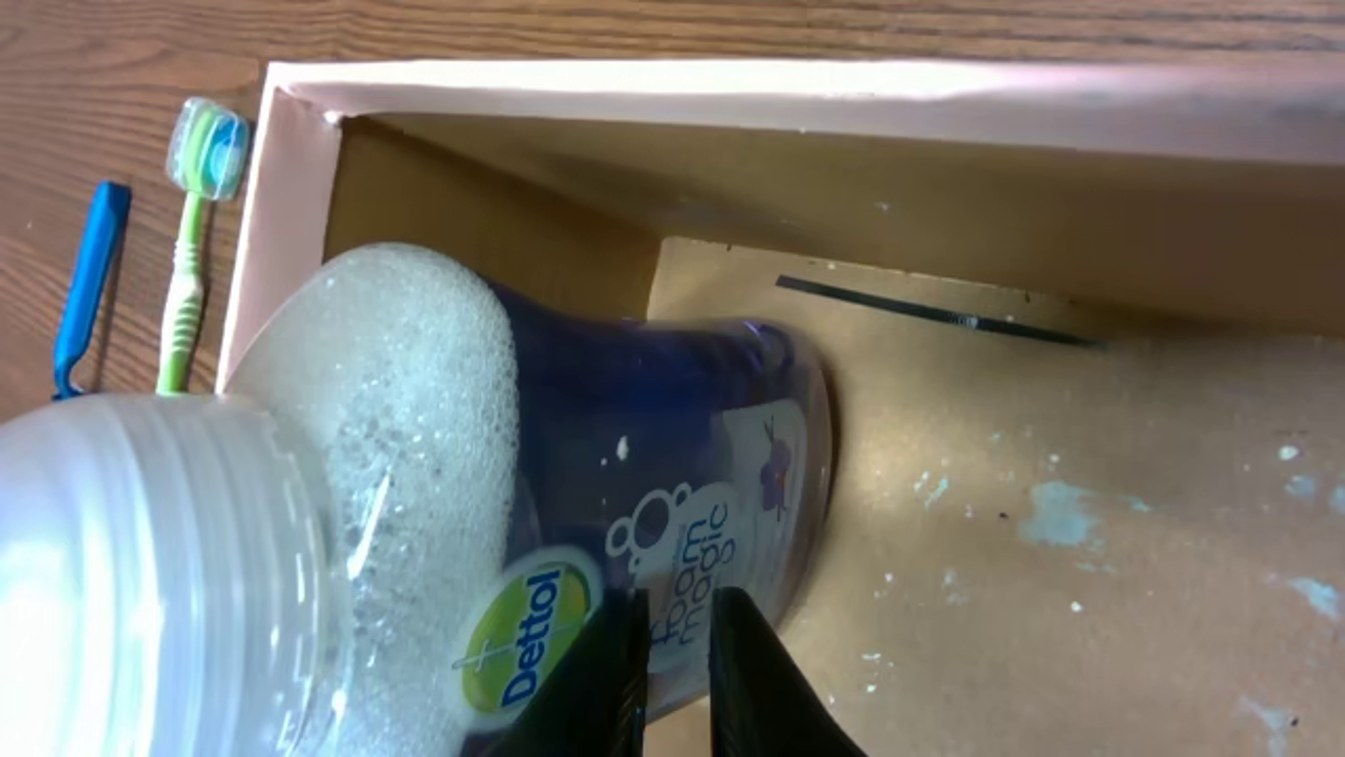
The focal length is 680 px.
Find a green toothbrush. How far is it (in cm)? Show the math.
Position in the image: (207, 150)
Edge pixels: (162, 336), (219, 106)
Size in the image = √((219 − 162)² + (336 − 106)²) = 237 px
Physical size ≈ 9.9 cm
Depth = focal length × physical size ÷ size in the image = 680 × 9.9 ÷ 237 = 28.4 cm
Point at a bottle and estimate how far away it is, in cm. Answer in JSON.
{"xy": [660, 480], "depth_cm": 10.8}
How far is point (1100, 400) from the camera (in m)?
0.13
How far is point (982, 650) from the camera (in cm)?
13.7
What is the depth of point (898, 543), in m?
0.15
